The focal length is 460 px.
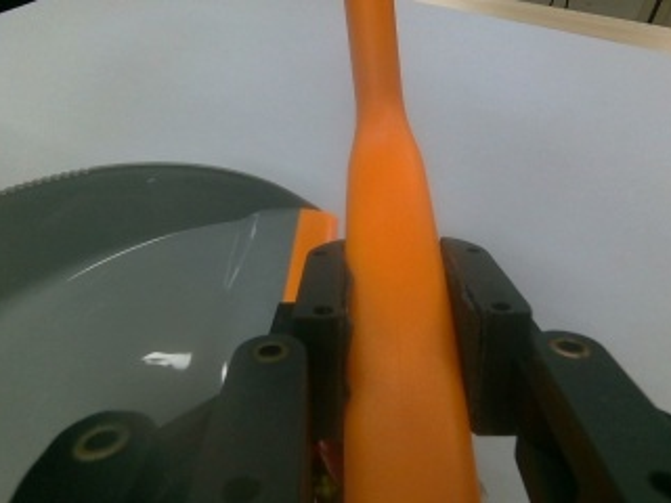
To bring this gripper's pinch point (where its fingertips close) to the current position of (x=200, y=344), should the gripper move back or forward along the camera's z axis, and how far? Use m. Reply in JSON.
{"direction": "forward", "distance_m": 0.054}

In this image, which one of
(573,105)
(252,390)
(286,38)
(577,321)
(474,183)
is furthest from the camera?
(286,38)

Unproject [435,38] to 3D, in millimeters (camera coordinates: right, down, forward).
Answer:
(71, -152, 321)

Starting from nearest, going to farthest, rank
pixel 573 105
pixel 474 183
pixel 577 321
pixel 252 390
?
pixel 252 390 < pixel 577 321 < pixel 474 183 < pixel 573 105

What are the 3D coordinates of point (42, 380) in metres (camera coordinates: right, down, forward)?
(-0.101, 0.045, 0.161)

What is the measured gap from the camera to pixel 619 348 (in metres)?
0.154

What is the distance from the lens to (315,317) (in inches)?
3.06

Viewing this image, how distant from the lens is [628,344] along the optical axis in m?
0.155

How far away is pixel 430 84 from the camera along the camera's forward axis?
280mm

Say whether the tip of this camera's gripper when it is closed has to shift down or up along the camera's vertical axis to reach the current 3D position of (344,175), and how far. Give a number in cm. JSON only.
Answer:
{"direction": "up", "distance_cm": 4.4}

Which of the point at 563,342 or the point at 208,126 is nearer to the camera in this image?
the point at 563,342

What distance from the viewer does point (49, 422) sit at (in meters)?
0.151

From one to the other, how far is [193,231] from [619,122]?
0.230m

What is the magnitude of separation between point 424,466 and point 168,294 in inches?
5.53

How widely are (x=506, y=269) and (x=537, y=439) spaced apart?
0.122 meters

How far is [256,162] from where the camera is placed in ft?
0.779

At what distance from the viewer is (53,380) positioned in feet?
0.526

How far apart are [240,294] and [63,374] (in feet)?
0.215

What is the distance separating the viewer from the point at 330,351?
7.8 cm

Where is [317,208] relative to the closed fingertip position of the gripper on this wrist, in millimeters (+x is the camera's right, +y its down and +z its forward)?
(-21, -26, 97)

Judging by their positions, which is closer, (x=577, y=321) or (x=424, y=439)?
(x=424, y=439)

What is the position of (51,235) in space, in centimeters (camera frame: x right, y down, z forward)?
(-11.3, -0.6, 18.6)

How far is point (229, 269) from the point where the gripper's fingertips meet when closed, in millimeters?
97

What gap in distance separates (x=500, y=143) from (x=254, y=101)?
0.479ft

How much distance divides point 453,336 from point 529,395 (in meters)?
0.019

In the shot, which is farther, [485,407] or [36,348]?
[36,348]

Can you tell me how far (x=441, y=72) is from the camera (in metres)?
0.290
